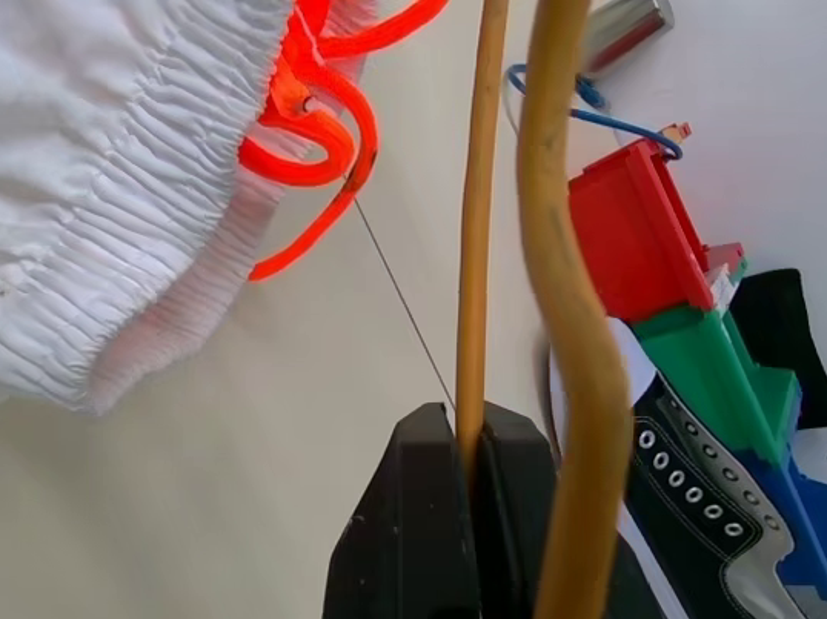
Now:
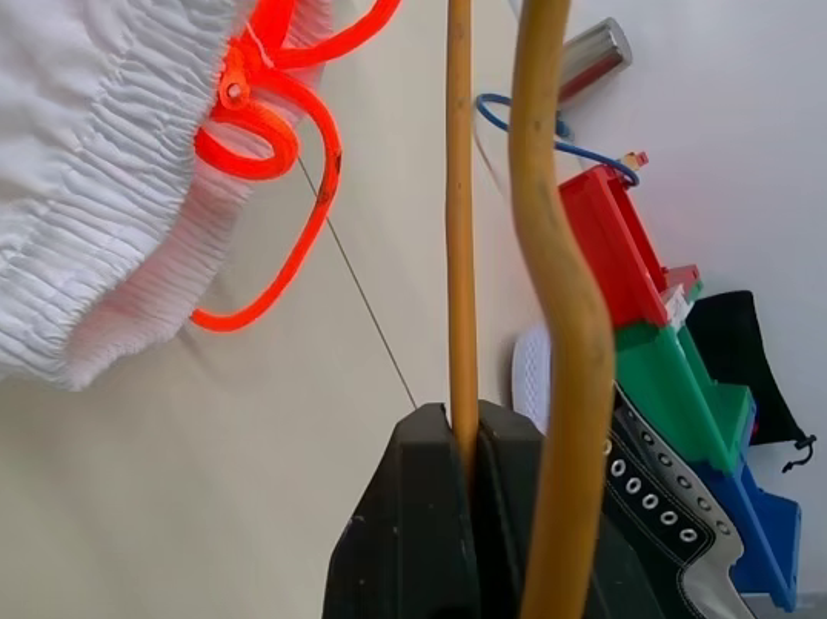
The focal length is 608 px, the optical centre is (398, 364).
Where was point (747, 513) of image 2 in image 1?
[795, 504]
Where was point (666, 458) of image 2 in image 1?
[711, 449]
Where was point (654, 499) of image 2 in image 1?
[697, 493]
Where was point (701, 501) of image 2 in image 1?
[748, 494]
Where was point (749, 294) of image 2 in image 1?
[796, 272]
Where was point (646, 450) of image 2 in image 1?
[689, 442]
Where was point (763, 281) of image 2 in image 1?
[812, 259]
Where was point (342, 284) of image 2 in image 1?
[371, 271]
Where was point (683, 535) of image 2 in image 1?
[728, 529]
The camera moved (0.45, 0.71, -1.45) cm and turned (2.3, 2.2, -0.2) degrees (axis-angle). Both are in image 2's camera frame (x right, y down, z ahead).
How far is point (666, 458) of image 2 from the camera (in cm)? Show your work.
Match in image 1: (711, 449)
Lens distortion: small
With the camera's turn undone = (711, 449) rotated by (-2.3, -2.2, 0.2) degrees = (684, 473)
Parallax in x = 684 − 666 = 18 px
Pixels from centre = 684 − 398 = 286 px
Depth = (focal length × move right − pixels from centre × move ahead) ÷ parallax = (608 × 0.45 − 286 × (-1.45)) ÷ 18 = (273.6 − (-414.7)) ÷ 18 = 688.3 ÷ 18 = 38.2 cm
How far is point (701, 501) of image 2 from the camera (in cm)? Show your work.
Match in image 1: (748, 494)
Lens distortion: small
With the camera's turn undone = (748, 494) rotated by (-2.3, -2.2, 0.2) degrees = (720, 518)
Parallax in x = 720 − 701 = 19 px
Pixels from centre = 720 − 398 = 322 px
Depth = (focal length × move right − pixels from centre × move ahead) ÷ parallax = (608 × 0.45 − 322 × (-1.45)) ÷ 19 = (273.6 − (-466.9)) ÷ 19 = 740.5 ÷ 19 = 39.0 cm
